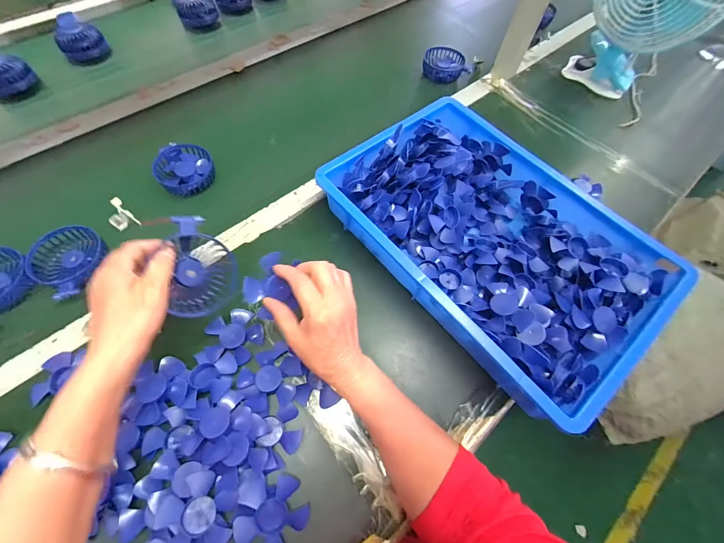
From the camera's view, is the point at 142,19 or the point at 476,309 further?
the point at 142,19

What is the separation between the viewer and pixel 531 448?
1006 mm

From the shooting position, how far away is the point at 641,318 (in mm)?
374

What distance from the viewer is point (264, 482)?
0.335 metres

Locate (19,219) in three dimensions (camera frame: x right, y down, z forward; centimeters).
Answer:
(-52.9, -8.0, 48.9)

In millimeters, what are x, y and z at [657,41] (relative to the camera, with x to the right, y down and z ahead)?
(501, -391, 536)

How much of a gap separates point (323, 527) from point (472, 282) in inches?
13.62

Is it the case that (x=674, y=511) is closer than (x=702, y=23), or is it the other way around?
(x=702, y=23)

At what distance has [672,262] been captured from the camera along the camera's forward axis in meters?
0.388

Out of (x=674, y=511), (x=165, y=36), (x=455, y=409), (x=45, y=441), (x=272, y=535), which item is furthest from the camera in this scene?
(x=674, y=511)

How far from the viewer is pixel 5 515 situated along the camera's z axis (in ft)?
0.696

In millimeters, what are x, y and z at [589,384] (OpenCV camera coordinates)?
(240, 119, 333)

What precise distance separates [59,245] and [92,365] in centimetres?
30.8

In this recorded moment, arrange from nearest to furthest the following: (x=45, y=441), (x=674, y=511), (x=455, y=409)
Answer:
(x=45, y=441) < (x=455, y=409) < (x=674, y=511)

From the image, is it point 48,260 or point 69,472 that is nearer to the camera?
point 69,472

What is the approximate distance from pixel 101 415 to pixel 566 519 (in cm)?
118.4

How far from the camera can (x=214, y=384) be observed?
0.367 m

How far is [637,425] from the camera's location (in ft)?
2.185

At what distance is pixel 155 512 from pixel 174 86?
2.251 ft

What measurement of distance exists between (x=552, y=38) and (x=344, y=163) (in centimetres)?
67.2

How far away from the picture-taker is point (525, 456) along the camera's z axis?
3.299ft

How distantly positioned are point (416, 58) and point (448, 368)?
717mm

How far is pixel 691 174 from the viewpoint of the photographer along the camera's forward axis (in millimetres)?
599
